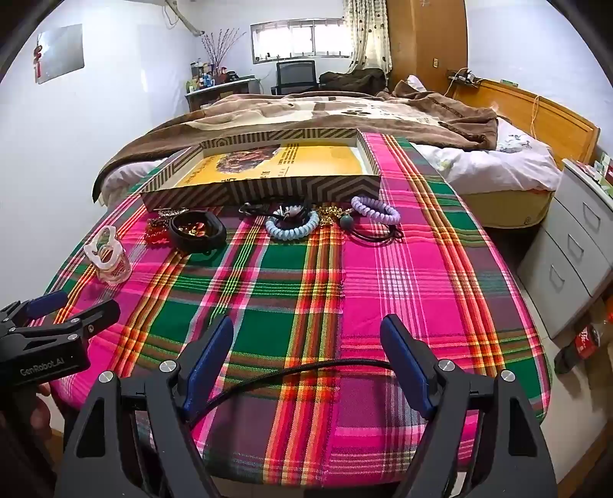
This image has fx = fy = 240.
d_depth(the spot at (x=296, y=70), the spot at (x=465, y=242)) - 1800 millimetres
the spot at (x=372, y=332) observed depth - 148 millimetres
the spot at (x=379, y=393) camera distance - 117 millimetres
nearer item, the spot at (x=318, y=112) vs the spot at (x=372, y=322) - the spot at (x=372, y=322)
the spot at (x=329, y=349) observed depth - 142 millimetres
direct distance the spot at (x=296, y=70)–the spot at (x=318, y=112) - 1789 millimetres
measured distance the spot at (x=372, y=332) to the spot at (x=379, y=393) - 43 millimetres
